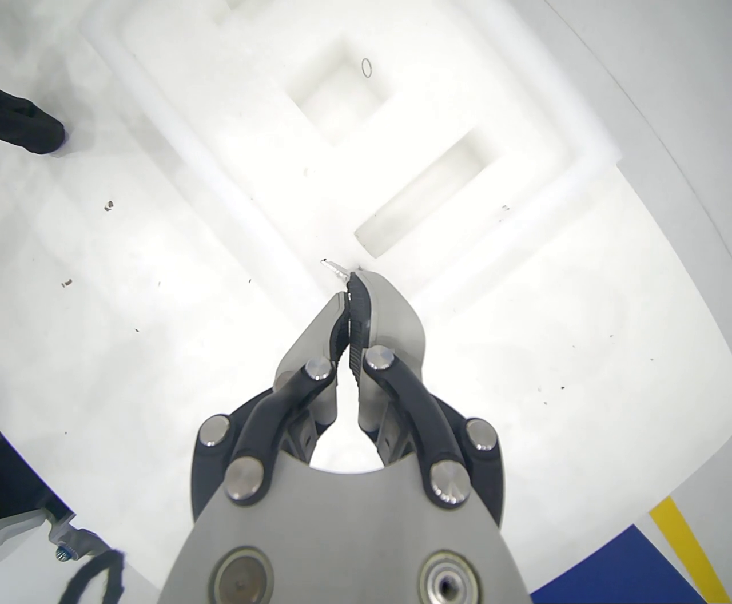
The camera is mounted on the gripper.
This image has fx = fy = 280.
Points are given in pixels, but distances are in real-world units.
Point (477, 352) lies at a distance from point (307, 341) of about 17 centimetres.
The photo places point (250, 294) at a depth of 22 centimetres.
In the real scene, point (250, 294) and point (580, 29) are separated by 35 centimetres, point to point.
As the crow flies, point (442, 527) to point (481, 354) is 18 centimetres.
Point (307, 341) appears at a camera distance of 10 centimetres.
